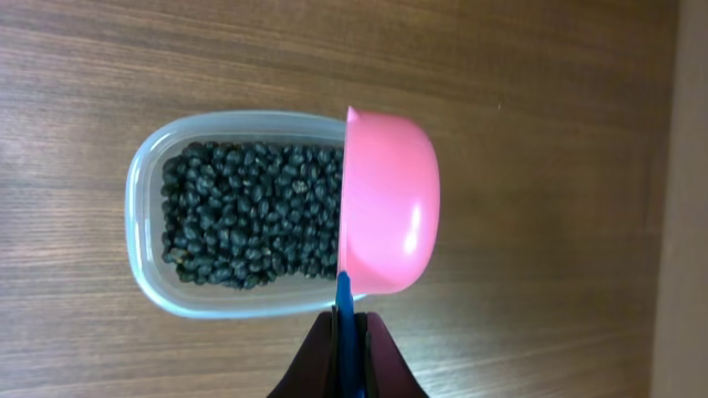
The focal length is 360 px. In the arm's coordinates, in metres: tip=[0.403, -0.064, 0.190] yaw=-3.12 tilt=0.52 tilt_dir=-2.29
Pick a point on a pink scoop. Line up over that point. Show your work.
Pink scoop: pixel (389, 216)
Going straight down, the gripper lands at: (267, 238)
Offset right in the image ≈ 0.018 m
Offset up in the image ≈ 0.029 m
Image right, in the arm's axes = (cos(yaw), sin(yaw)) = (cos(-3.12), sin(-3.12)) = (-1.000, -0.022)
Image up, in the arm's axes = (-sin(yaw), cos(yaw)) = (0.022, -1.000)
Move = offset right × image right + offset up × image up = 0.018 × (-1.000, -0.022) + 0.029 × (0.022, -1.000) = (-0.017, -0.029) m
Goal = tip + move = (0.403, -0.064) + (-0.017, -0.029) = (0.386, -0.093) m
Length of the move = √((-0.017)² + (-0.029)²) = 0.034 m
Lined up to begin with (within 0.02 m)? 0.034 ≥ 0.02, so no
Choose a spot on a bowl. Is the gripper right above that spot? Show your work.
Bowl: pixel (299, 294)
Going straight down, the gripper lands at: (267, 238)
Offset right in the image ≈ 0.018 m
Offset up in the image ≈ -0.034 m
Image right, in the arm's axes = (cos(yaw), sin(yaw)) = (cos(-3.12), sin(-3.12)) = (-1.000, -0.022)
Image up, in the arm's axes = (-sin(yaw), cos(yaw)) = (0.022, -1.000)
Move = offset right × image right + offset up × image up = 0.018 × (-1.000, -0.022) + (-0.034) × (0.022, -1.000) = (-0.019, 0.034) m
Goal = tip + move = (0.403, -0.064) + (-0.019, 0.034) = (0.384, -0.030) m
Length of the move = √((-0.019)² + 0.034²) = 0.039 m
Lined up (within 0.02 m)? 0.039 ≥ 0.02, so no
